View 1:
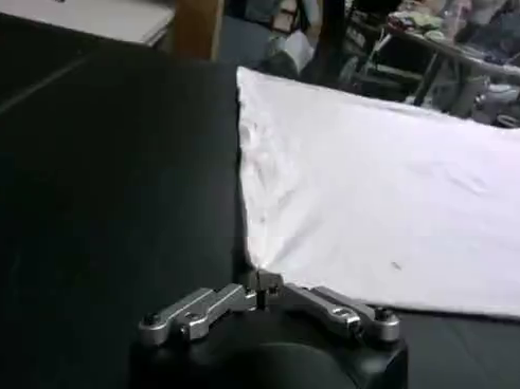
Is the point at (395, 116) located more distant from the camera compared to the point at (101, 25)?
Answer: Nope.
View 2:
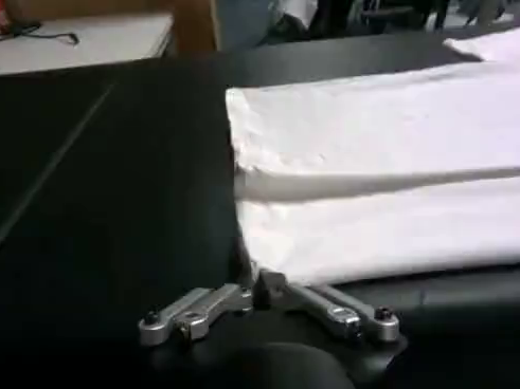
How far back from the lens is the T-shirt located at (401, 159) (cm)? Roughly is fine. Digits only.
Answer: 31
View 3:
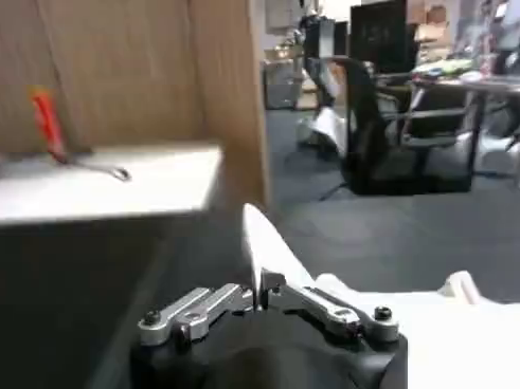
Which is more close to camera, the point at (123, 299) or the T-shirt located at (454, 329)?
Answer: T-shirt located at (454, 329)
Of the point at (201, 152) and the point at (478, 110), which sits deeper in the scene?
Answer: point at (478, 110)
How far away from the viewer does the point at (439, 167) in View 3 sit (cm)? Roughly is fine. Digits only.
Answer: 163
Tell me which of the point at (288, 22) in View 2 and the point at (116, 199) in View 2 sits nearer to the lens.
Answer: point at (116, 199) in View 2
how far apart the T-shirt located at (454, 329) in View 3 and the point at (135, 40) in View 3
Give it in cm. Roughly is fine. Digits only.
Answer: 129
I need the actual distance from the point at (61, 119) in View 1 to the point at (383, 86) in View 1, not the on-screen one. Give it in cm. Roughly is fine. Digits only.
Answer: 148
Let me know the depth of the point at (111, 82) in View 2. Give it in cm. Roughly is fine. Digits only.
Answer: 59
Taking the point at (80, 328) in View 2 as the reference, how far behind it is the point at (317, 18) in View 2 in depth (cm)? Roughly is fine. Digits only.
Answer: 160
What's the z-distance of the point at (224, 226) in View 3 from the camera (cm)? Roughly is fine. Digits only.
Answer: 57
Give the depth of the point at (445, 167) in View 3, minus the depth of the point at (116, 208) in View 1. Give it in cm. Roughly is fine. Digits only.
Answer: 139
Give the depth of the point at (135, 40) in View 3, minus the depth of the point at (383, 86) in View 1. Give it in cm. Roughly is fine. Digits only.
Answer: -34
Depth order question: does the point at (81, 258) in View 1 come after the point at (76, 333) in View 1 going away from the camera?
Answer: Yep.
